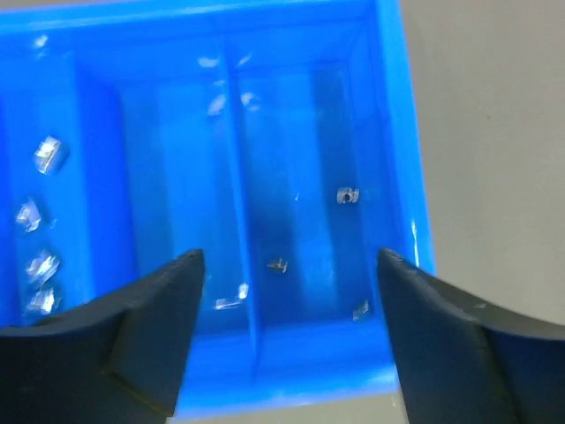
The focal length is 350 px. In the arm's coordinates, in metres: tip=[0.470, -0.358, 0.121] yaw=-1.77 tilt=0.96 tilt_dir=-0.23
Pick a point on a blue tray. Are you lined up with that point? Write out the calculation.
Blue tray: pixel (214, 123)
Where the gripper would land if lowered straight down: (284, 251)
Offset right in the picture ~ -0.049 m
Offset up in the picture ~ 0.089 m
Picture right, in the arm's axes = (cos(yaw), sin(yaw)) = (cos(-1.77), sin(-1.77)) = (-0.198, -0.980)
Picture up, in the arm's axes = (-sin(yaw), cos(yaw)) = (0.980, -0.198)
Move = offset right * picture right + offset up * picture up = -0.049 * (-0.198, -0.980) + 0.089 * (0.980, -0.198) = (0.097, 0.030) m
Target = tip + move = (0.470, -0.358) + (0.097, 0.030) = (0.567, -0.328) m
Distance to move = sqrt(0.097**2 + 0.030**2) = 0.102 m
Lined up (within 0.02 m)? 0.102 >= 0.02, so no
